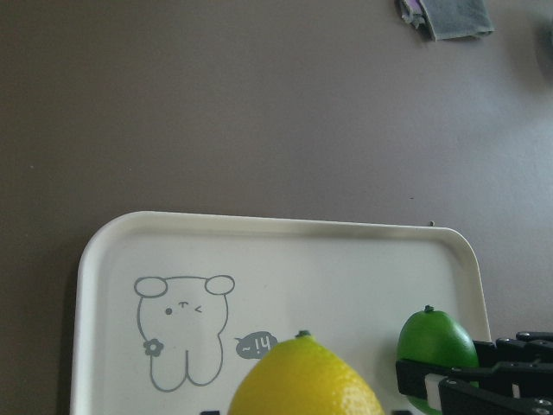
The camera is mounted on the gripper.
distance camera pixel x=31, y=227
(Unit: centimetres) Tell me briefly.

21.4 centimetres, roughly.

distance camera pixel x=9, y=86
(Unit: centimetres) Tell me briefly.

22.6 centimetres, roughly.

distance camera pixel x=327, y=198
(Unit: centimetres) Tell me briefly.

30.8 centimetres, roughly.

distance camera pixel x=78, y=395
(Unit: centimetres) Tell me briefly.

19.5 centimetres, roughly.

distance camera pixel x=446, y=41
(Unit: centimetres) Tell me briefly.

42.7 centimetres, roughly.

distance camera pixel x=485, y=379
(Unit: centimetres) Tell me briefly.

22.6 centimetres, roughly.

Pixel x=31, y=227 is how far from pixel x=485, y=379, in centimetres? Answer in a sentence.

They're about 26.3 centimetres apart.

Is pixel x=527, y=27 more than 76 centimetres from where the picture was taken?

no

